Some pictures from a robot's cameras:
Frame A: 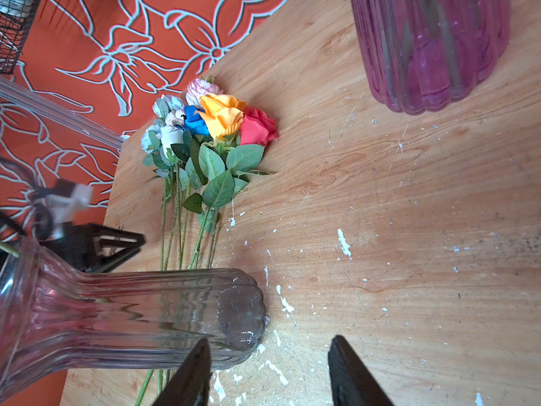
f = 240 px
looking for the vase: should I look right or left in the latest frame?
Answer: right
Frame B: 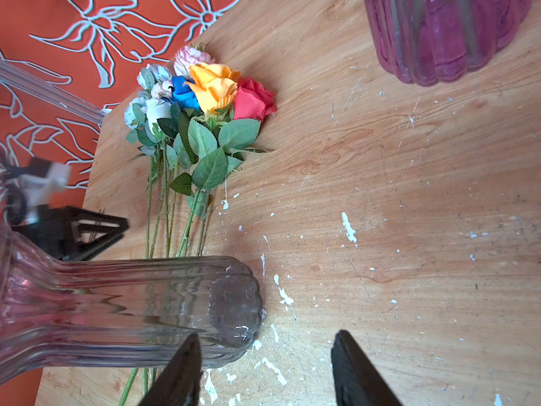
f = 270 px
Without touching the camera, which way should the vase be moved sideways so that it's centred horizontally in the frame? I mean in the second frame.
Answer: left
